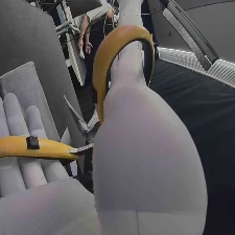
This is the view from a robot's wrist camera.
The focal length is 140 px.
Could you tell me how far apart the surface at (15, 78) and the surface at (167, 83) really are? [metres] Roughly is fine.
Approximately 1.87 metres.
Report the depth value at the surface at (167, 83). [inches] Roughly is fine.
I'd estimate 73 inches.
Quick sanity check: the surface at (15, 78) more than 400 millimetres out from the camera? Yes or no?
No
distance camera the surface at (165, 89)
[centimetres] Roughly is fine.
I'd estimate 175 centimetres.
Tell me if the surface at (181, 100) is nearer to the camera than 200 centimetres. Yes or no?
Yes
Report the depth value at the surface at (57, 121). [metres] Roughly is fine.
Its depth is about 0.42 metres.
